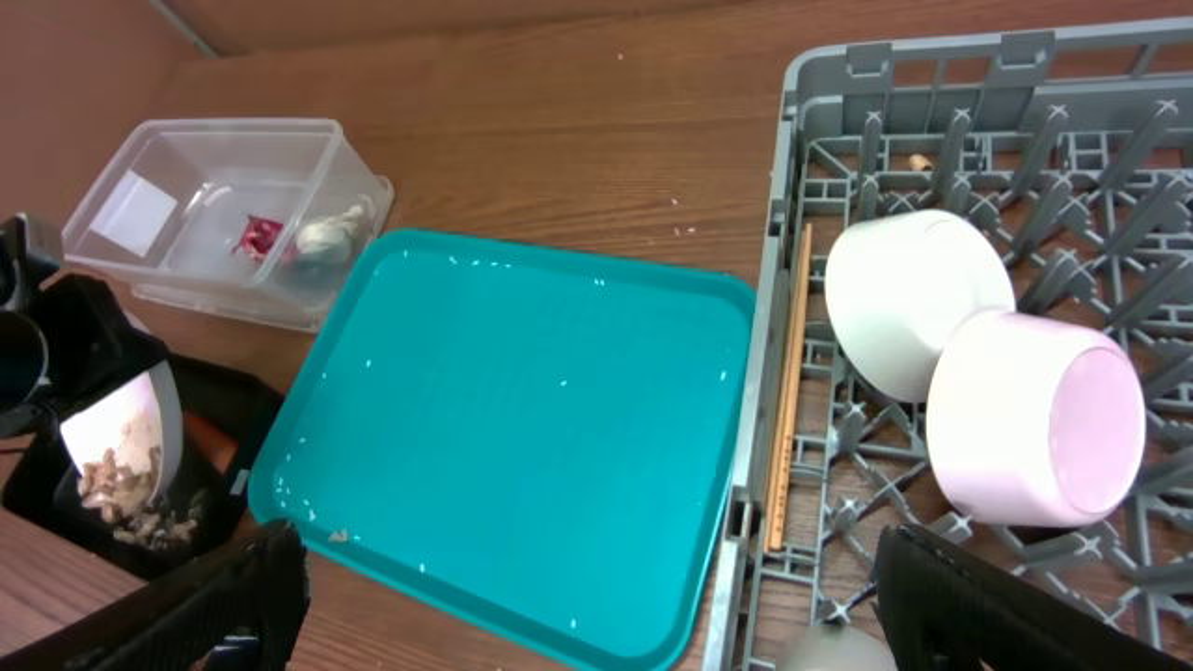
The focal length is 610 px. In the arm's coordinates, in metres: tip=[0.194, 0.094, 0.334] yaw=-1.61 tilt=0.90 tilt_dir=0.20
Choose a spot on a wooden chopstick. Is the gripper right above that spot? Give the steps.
Wooden chopstick: pixel (796, 315)
Going straight down, the gripper lands at: (730, 595)
Gap right in the image ≈ 0.059 m
Gap up in the image ≈ 0.189 m
Image right, in the arm's axes = (cos(yaw), sin(yaw)) = (cos(-1.61), sin(-1.61)) = (-0.039, -0.999)
Image up, in the arm's axes = (-sin(yaw), cos(yaw)) = (0.999, -0.039)
Move = gap right × image right + gap up × image up = 0.059 × (-0.039, -0.999) + 0.189 × (0.999, -0.039) = (0.187, -0.066) m
New position = tip + move = (0.194, 0.094) + (0.187, -0.066) = (0.381, 0.028) m
Distance to move = √(0.187² + (-0.066)²) = 0.198 m
Lined up (within 0.02 m)? 0.198 ≥ 0.02, so no
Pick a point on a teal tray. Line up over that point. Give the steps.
Teal tray: pixel (504, 435)
Going straight down, the gripper lands at: (730, 595)
Gap right in the image ≈ -0.179 m
Gap up in the image ≈ 0.123 m
Image right, in the arm's axes = (cos(yaw), sin(yaw)) = (cos(-1.61), sin(-1.61)) = (-0.039, -0.999)
Image up, in the arm's axes = (-sin(yaw), cos(yaw)) = (0.999, -0.039)
Move = gap right × image right + gap up × image up = -0.179 × (-0.039, -0.999) + 0.123 × (0.999, -0.039) = (0.130, 0.174) m
New position = tip + move = (0.194, 0.094) + (0.130, 0.174) = (0.324, 0.268) m
Distance to move = √(0.130² + 0.174²) = 0.217 m
Already lined up (within 0.02 m)? 0.217 ≥ 0.02, so no
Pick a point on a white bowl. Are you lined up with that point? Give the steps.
White bowl: pixel (914, 271)
Going straight down, the gripper lands at: (730, 595)
Gap right in the image ≈ 0.115 m
Gap up in the image ≈ 0.161 m
Image right, in the arm's axes = (cos(yaw), sin(yaw)) = (cos(-1.61), sin(-1.61)) = (-0.039, -0.999)
Image up, in the arm's axes = (-sin(yaw), cos(yaw)) = (0.999, -0.039)
Move = gap right × image right + gap up × image up = 0.115 × (-0.039, -0.999) + 0.161 × (0.999, -0.039) = (0.156, -0.121) m
New position = tip + move = (0.194, 0.094) + (0.156, -0.121) = (0.350, -0.027) m
Distance to move = √(0.156² + (-0.121)²) = 0.197 m
Lined up (within 0.02 m)? 0.197 ≥ 0.02, so no
